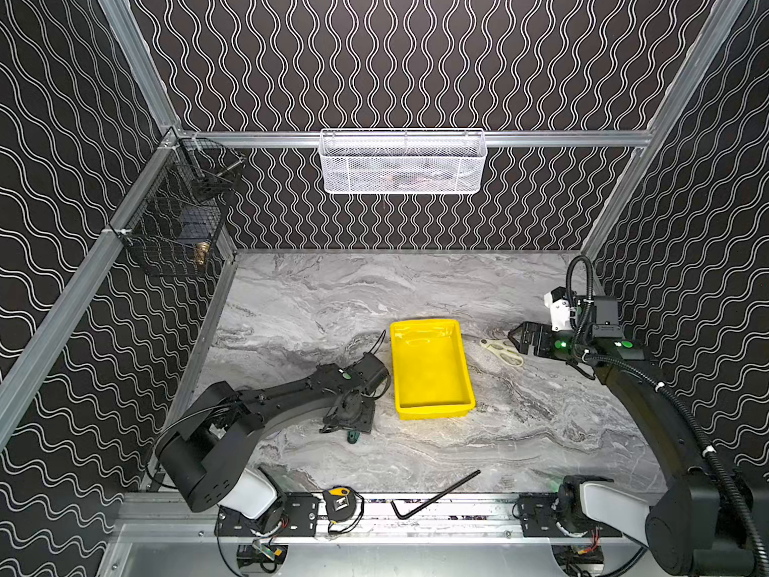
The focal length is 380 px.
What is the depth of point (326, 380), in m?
0.620
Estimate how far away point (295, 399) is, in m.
0.537
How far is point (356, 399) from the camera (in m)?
0.660
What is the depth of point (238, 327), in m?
1.048
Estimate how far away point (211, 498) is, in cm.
44.7
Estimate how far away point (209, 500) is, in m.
0.447
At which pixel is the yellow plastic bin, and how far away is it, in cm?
(432, 374), 94.0 cm
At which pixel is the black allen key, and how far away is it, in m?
(443, 492), 0.783 m
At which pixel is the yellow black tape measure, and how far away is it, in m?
(340, 501), 0.750 m
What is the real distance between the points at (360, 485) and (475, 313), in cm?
54.6
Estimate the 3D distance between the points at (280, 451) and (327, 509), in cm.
17.2
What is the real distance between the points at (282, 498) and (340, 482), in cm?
17.2
